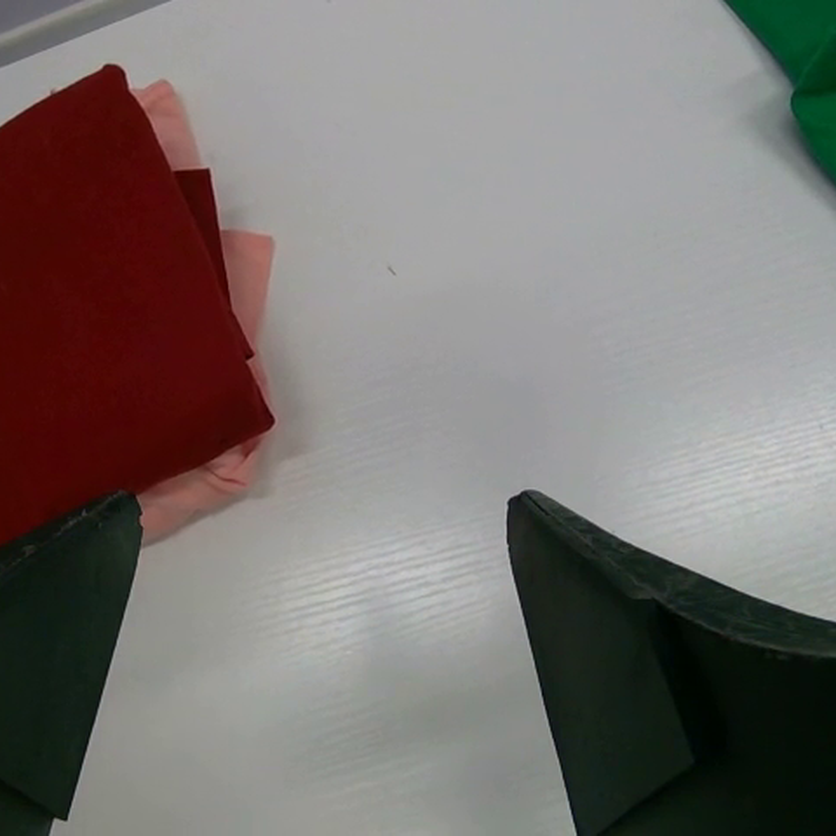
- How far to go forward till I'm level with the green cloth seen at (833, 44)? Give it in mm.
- About 252 millimetres
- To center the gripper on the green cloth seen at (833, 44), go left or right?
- Right
